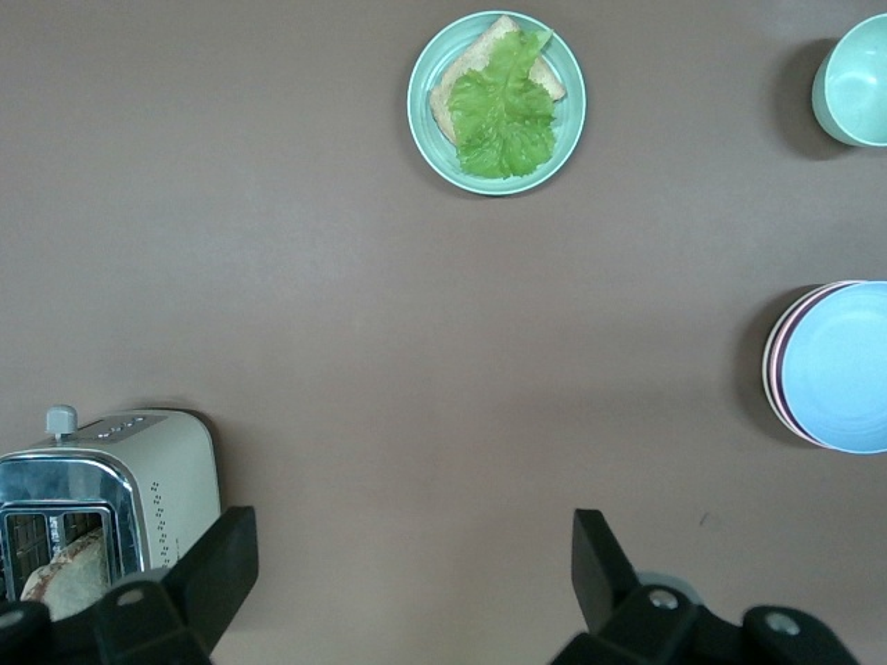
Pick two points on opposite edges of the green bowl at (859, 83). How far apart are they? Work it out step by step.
True size ≈ 11.7 cm
Edges: (848, 31), (848, 144)
Size in pixels = 144 - 31 = 113 px
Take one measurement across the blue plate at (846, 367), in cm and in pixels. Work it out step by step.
True size ≈ 18.2 cm
Edges: (833, 293), (833, 448)
Size in pixels = 448 - 293 = 155 px
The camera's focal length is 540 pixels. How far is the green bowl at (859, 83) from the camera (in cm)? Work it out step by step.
Distance from the camera = focal length × true size / size in pixels = 540 × 11.7 / 113 = 55.9 cm
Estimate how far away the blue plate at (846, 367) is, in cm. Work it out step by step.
Distance from the camera = focal length × true size / size in pixels = 540 × 18.2 / 155 = 63.4 cm
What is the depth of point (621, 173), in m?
0.63
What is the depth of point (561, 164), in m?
0.61
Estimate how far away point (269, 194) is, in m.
0.63
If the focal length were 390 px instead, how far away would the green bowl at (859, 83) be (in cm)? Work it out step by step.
Distance from the camera = focal length × true size / size in pixels = 390 × 11.7 / 113 = 40.4 cm
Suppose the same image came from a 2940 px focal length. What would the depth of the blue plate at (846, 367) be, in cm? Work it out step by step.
Distance from the camera = focal length × true size / size in pixels = 2940 × 18.2 / 155 = 345.2 cm
